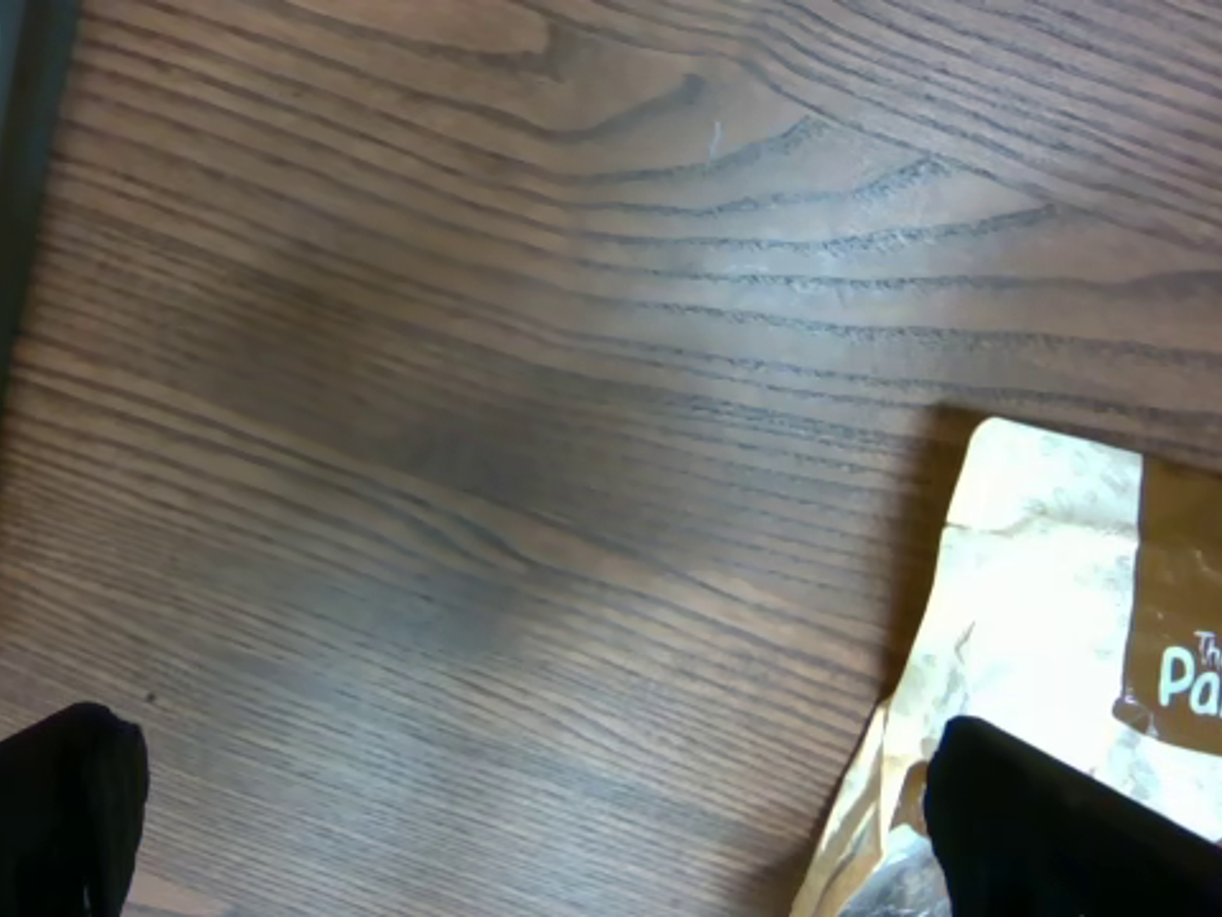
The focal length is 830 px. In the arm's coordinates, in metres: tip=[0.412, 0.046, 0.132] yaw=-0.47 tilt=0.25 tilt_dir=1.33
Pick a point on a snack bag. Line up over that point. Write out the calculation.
Snack bag: at (1126, 635)
Spot straight below the gripper: (554, 474)
Gap right in the picture ≈ 0.152 m
Gap up in the picture ≈ -0.036 m
Picture right, in the arm's axes = (cos(yaw), sin(yaw)) = (cos(-0.47), sin(-0.47)) = (0.892, -0.453)
Picture up, in the arm's axes = (-sin(yaw), cos(yaw)) = (0.453, 0.892)
Move = gap right * picture right + gap up * picture up = 0.152 * (0.892, -0.453) + (-0.036) * (0.453, 0.892) = (0.119, -0.101) m
Target = tip + move = (0.412, 0.046) + (0.119, -0.101) = (0.531, -0.055) m
Distance to move = sqrt(0.119^2 + (-0.101)^2) = 0.156 m
Lined up before the move (within 0.02 m)? 0.156 >= 0.02, so no
